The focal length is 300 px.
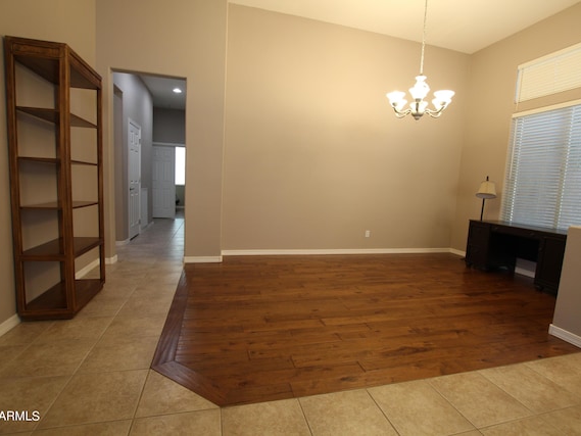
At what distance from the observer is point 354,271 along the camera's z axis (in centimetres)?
405

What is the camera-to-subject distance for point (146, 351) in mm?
1995

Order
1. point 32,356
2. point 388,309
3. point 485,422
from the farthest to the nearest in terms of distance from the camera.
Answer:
1. point 388,309
2. point 32,356
3. point 485,422

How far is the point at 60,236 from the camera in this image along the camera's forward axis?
266 cm

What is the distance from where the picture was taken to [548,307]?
3.10 m

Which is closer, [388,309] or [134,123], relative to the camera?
[388,309]

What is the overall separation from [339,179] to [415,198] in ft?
4.89

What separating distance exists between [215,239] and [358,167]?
2.56m

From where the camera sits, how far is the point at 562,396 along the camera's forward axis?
5.69 ft

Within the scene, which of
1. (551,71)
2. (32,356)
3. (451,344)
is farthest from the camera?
(551,71)

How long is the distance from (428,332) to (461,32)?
455 cm

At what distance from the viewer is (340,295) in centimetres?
316

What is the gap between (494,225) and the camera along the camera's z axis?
4170 millimetres

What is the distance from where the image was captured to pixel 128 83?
16.7ft

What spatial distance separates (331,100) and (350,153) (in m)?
0.88

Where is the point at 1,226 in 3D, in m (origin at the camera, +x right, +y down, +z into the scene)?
(-2.01, 0.06, 2.07)

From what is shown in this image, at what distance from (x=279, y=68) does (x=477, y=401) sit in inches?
173

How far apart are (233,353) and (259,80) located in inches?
146

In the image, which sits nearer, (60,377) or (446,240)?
(60,377)

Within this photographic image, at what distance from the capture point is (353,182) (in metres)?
4.89

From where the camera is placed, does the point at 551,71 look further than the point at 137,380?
Yes

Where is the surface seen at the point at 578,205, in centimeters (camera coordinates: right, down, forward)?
(364, -16, 370)

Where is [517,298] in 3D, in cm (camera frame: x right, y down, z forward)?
(257, 91, 333)
